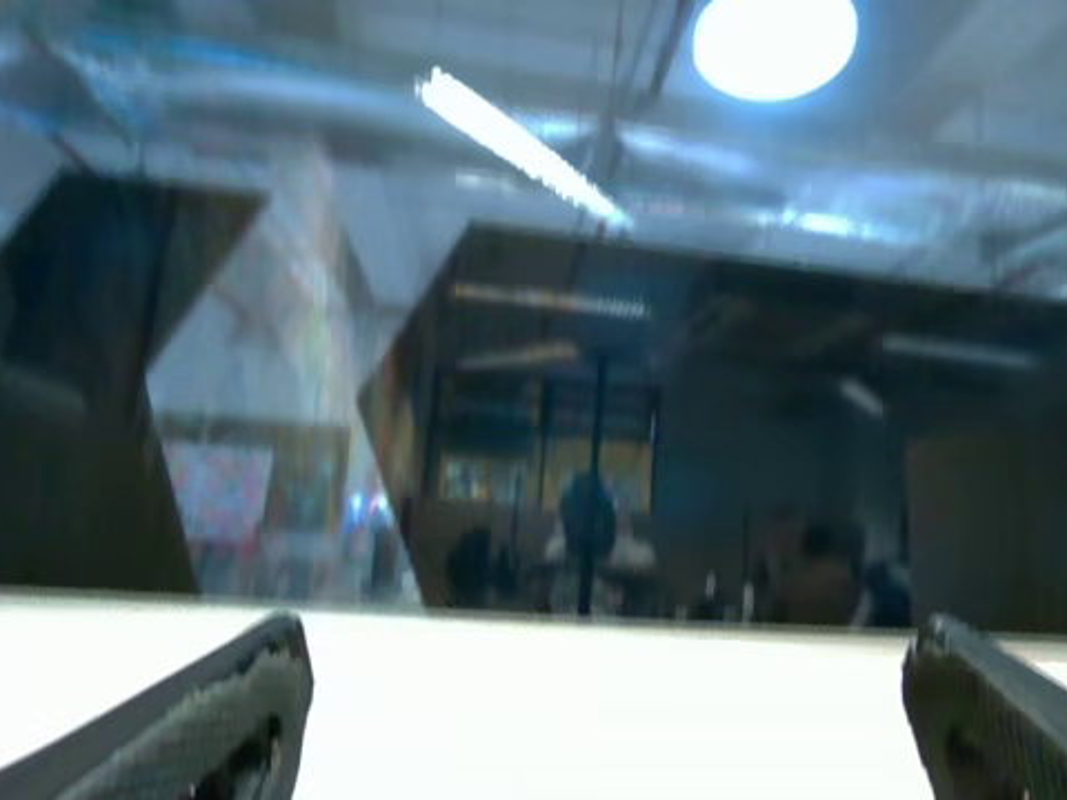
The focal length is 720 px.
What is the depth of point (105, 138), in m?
0.652
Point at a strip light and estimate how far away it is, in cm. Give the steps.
Pixel: (521, 145)
Edges: (416, 77), (631, 223)
Apparent span = sqrt((631 - 416)^2 + (223 - 77)^2) = 260 px
Physical span: about 26.0 cm
Distance from the camera = focal length * physical span / apparent span = 720 * 26.0 / 260 = 72.0 cm
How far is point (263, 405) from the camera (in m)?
0.666
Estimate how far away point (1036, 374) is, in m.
0.785
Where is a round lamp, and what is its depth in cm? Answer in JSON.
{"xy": [774, 41], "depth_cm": 79.1}
